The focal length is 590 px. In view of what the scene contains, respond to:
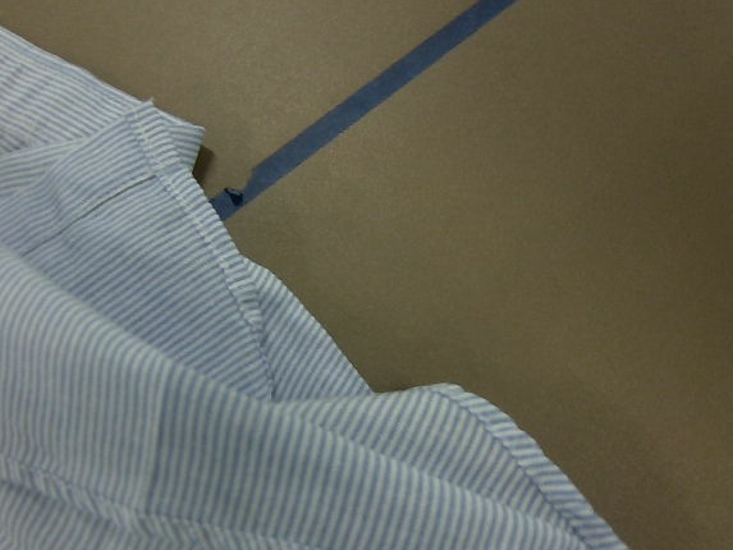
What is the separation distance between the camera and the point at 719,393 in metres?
0.18

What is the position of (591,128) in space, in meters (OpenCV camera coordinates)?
(0.080, -0.052, 0.209)

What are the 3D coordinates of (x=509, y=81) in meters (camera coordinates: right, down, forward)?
(0.053, -0.072, 0.218)

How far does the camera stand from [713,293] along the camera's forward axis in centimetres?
18.6

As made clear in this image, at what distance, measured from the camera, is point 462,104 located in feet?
0.71

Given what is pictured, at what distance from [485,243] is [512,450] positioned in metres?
0.07

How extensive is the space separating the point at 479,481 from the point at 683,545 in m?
0.06

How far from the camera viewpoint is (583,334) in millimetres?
184

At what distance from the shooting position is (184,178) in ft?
0.67

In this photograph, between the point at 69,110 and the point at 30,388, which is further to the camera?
the point at 69,110

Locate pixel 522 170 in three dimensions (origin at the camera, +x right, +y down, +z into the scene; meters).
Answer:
(0.054, -0.036, 0.205)

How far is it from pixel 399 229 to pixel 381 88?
5.8cm

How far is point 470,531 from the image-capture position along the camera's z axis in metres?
0.17

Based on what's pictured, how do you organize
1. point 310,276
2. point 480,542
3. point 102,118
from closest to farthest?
point 480,542
point 310,276
point 102,118

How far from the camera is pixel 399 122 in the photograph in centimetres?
21.5

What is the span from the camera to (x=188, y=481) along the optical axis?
17.5 cm

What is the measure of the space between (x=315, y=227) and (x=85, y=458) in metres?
0.10

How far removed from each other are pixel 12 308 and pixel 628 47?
23.0 cm

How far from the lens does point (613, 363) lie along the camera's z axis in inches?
7.12

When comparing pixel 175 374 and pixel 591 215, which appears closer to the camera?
pixel 175 374

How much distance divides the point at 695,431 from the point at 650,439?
0.01m

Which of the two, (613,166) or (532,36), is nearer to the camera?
(613,166)

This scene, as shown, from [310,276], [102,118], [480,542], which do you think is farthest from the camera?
[102,118]
